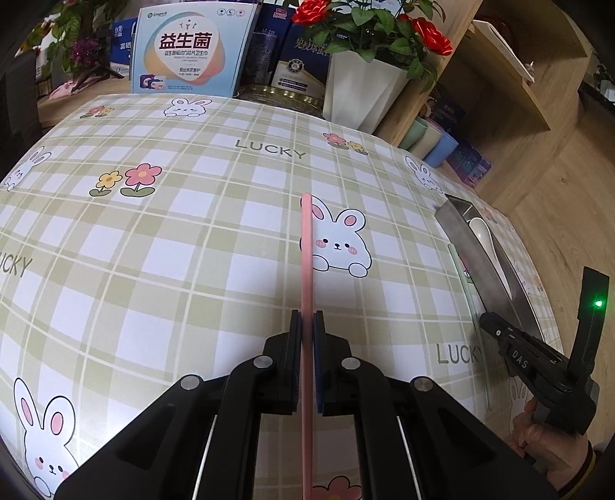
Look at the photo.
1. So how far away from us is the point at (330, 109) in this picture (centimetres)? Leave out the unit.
43.0
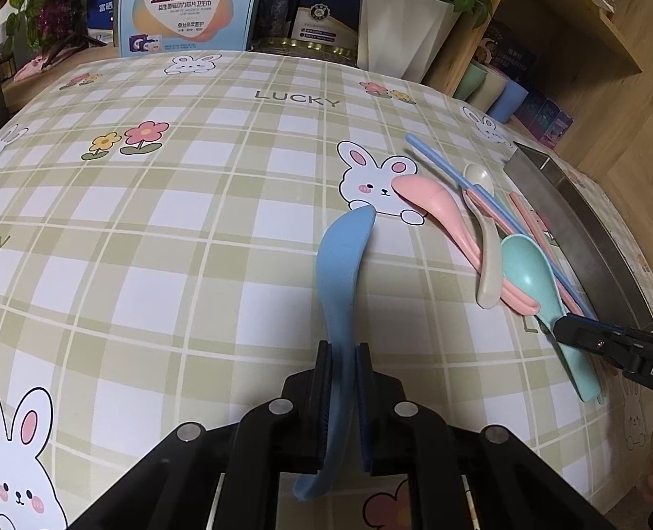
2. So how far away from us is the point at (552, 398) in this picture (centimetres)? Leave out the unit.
14.5
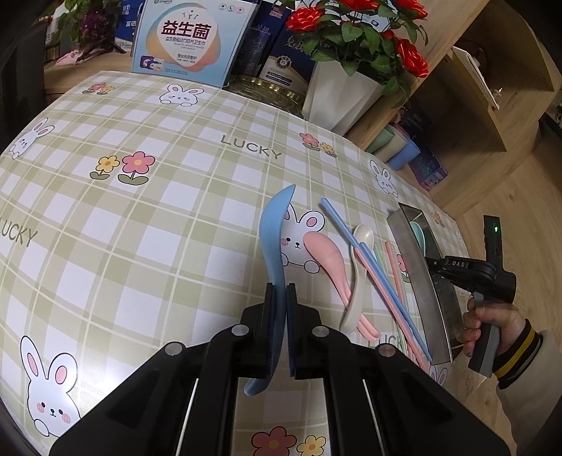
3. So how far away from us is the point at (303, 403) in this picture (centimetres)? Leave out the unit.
14.9
